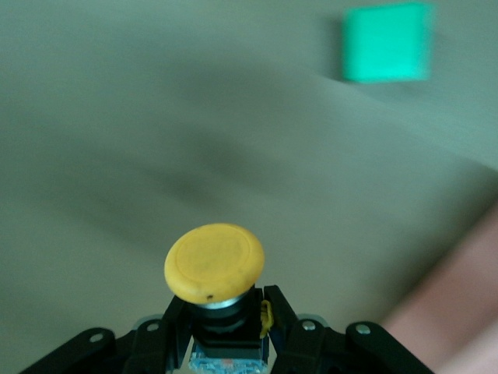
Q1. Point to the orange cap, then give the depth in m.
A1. (x=215, y=262), 0.128 metres

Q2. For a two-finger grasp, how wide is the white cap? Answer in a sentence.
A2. I don't see the white cap anywhere in the frame.

